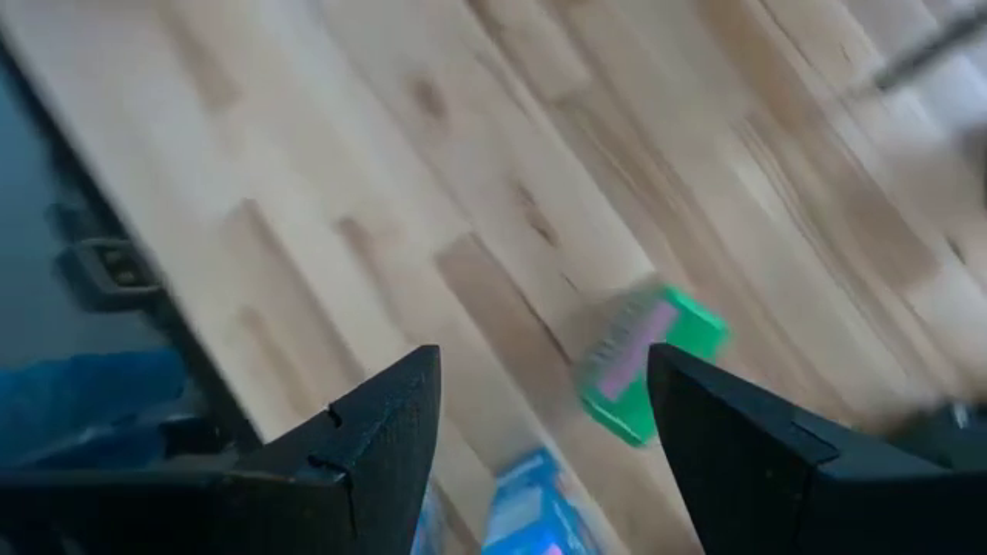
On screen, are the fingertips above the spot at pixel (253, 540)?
Yes.
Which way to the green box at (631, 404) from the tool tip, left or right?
Right, as far as I can tell.
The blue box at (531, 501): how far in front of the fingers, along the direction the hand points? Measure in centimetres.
Approx. 11.9 cm.
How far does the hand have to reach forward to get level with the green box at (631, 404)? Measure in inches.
4.2 in in the pointing direction.
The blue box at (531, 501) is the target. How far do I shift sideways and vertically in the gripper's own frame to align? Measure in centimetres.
It's 0.5 cm right and 15.7 cm down in the gripper's frame.
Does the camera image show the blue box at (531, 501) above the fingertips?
No.
